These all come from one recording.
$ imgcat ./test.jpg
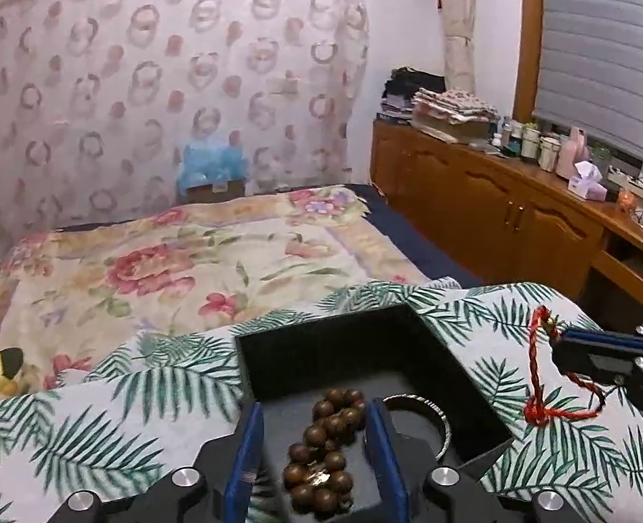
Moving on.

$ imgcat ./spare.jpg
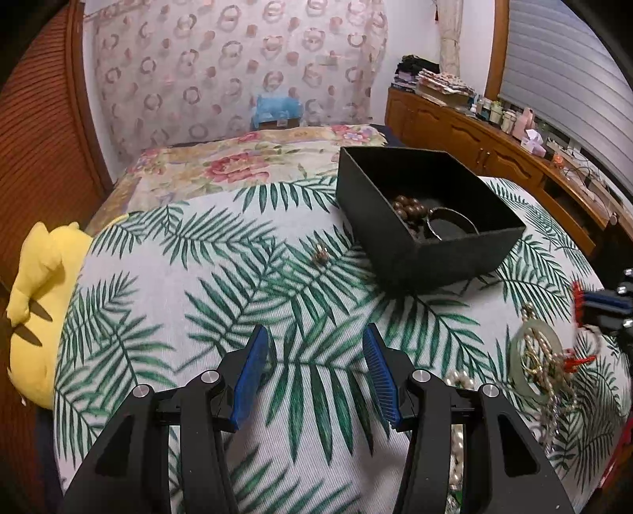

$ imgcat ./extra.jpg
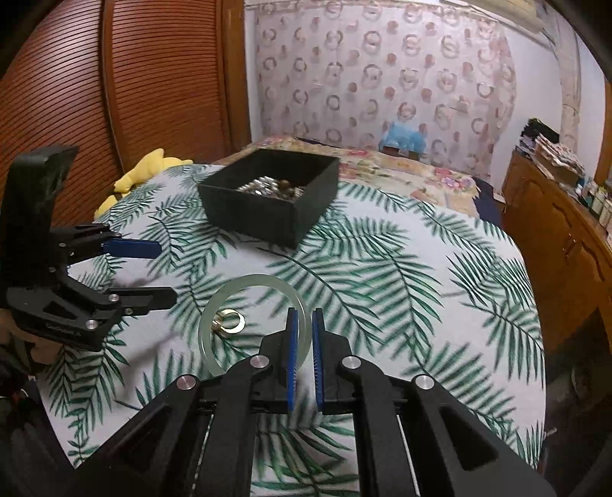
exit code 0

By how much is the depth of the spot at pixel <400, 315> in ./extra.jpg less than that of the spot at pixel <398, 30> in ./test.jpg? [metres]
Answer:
1.69
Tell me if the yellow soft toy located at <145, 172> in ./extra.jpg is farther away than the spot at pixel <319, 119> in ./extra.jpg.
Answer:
No.
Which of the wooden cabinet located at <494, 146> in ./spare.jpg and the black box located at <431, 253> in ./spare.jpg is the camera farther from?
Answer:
wooden cabinet
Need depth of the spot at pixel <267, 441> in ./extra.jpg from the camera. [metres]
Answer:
0.11
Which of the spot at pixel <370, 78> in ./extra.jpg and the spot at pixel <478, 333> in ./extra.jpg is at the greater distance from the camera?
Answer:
spot at pixel <370, 78> in ./extra.jpg
